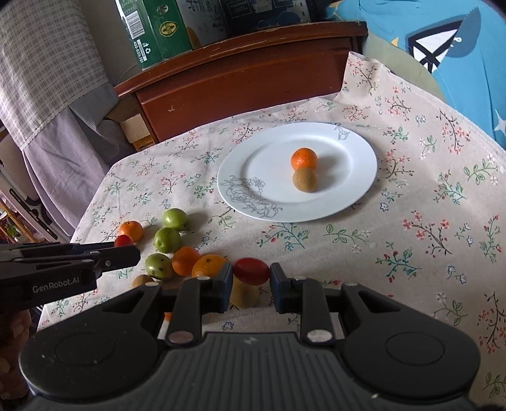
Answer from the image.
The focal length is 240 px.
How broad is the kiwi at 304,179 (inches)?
approximately 1.1 in
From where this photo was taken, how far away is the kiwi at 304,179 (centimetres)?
approximately 24.8 cm
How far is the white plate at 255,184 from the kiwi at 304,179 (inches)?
approximately 2.7 in
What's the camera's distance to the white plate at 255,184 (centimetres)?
approximately 29.4 cm
